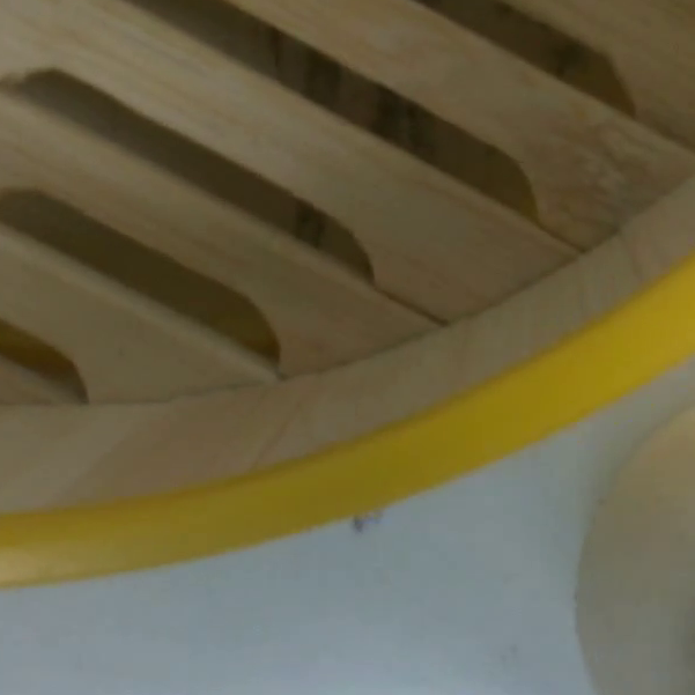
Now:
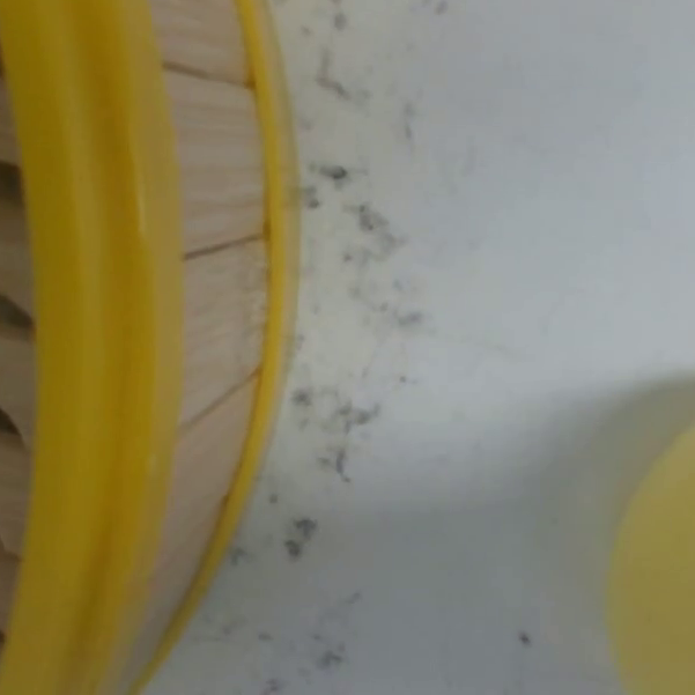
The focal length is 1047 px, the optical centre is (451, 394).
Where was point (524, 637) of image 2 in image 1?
out of view
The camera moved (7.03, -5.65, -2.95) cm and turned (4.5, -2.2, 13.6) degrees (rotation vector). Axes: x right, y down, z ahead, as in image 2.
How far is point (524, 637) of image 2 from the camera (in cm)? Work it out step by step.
In image 1: out of view, so can't triangulate
Depth ≈ 15.8 cm
